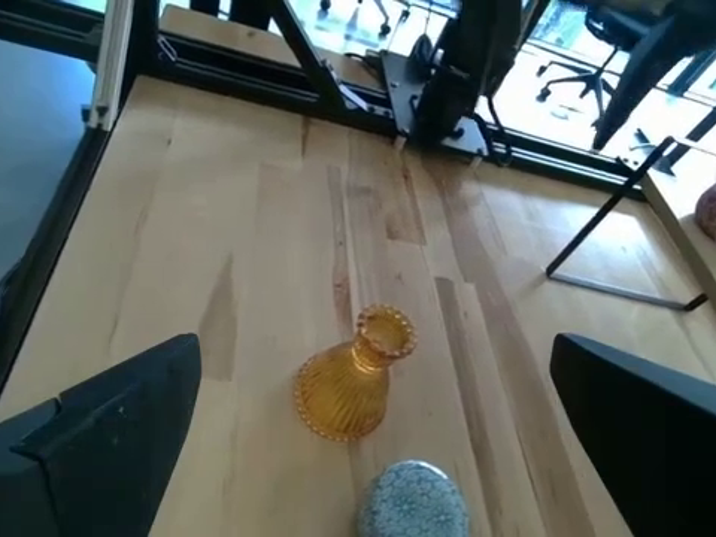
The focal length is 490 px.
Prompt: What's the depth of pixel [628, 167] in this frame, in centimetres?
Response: 74.7 cm

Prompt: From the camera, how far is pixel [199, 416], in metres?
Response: 0.310 m

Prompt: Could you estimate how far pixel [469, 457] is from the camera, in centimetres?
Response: 36.0 cm

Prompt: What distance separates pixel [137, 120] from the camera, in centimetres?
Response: 47.5 cm

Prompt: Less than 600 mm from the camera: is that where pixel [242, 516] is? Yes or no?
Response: yes

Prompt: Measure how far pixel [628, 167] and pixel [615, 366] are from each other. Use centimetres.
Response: 77.3 cm

